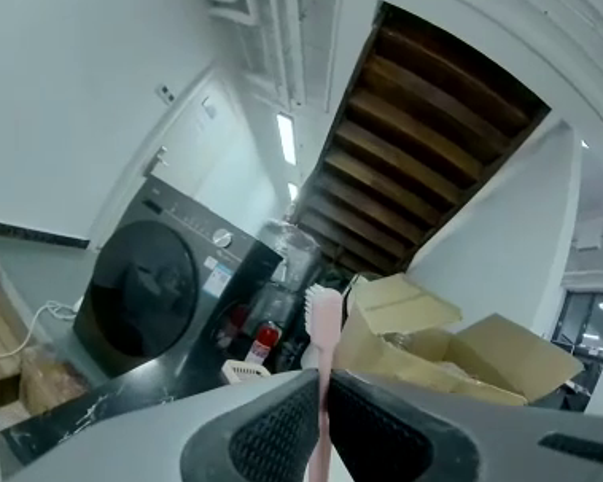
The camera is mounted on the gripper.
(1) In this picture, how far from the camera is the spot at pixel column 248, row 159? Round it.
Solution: 3.7 m
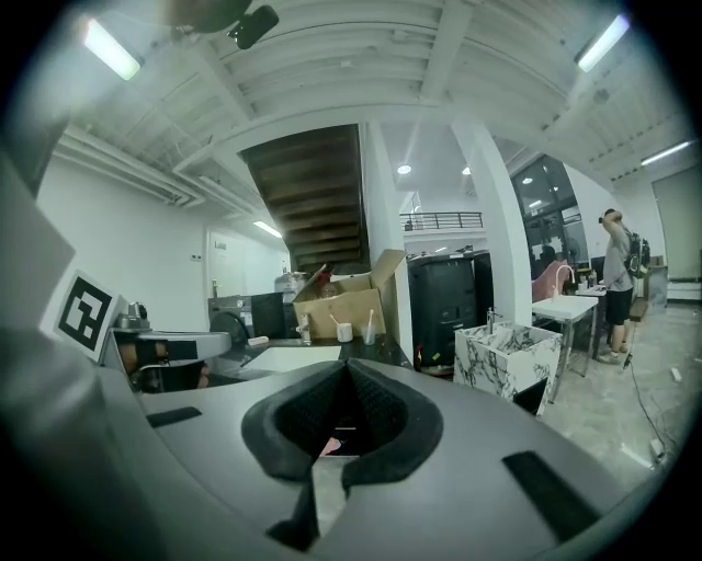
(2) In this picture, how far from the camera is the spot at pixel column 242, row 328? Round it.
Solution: 1.2 m
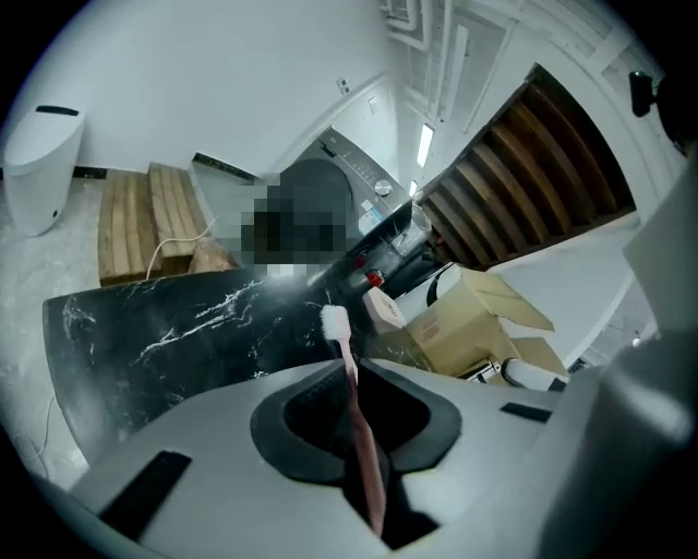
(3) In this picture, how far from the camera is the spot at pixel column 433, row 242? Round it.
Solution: 2.2 m
